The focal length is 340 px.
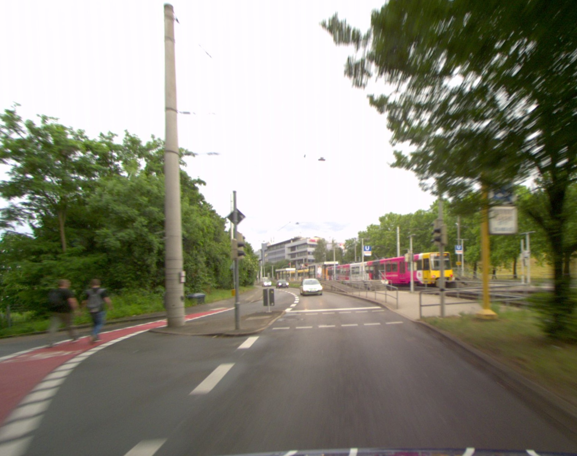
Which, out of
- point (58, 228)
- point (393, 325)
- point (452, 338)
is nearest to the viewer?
point (452, 338)

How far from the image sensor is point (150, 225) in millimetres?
22926

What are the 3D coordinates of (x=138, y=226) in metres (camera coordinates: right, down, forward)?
(-8.05, 0.09, 21.48)

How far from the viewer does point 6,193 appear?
78.6ft

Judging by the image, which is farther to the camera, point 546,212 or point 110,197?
point 110,197

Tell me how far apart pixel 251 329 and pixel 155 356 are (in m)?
3.62

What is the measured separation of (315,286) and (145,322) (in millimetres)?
14273

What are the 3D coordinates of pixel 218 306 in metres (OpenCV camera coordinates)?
(-4.28, 5.14, 23.06)

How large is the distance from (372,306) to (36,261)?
2474 cm

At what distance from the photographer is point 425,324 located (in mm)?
8966

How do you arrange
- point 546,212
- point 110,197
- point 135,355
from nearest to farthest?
1. point 546,212
2. point 135,355
3. point 110,197

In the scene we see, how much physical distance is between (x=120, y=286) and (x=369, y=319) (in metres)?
17.4

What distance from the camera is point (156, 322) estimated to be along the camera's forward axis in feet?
58.5

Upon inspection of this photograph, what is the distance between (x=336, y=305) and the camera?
61.8 feet

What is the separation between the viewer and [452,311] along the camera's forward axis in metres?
12.1

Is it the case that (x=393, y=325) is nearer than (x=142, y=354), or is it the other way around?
(x=142, y=354)

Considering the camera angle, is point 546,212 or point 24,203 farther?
point 24,203

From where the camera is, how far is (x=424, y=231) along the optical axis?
223 feet

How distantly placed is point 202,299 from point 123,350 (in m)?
14.0

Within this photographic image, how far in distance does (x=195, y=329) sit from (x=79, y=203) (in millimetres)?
22185

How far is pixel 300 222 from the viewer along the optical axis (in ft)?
172

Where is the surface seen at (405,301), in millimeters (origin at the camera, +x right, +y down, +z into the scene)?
(6272, 3887, 17219)

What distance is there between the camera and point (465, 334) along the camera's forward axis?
720cm
